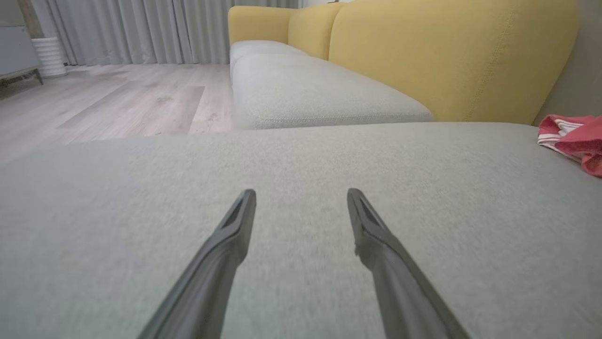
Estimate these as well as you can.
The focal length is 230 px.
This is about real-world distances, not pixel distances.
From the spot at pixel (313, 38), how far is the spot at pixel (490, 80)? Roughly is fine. about 139 cm
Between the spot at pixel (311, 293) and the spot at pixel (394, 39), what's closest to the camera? the spot at pixel (311, 293)
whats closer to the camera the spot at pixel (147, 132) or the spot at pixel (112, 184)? the spot at pixel (112, 184)
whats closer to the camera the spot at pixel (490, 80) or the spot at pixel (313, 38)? the spot at pixel (490, 80)
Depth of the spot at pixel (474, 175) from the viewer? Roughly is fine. about 26 cm
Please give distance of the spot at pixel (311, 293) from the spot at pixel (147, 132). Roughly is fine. about 138 cm
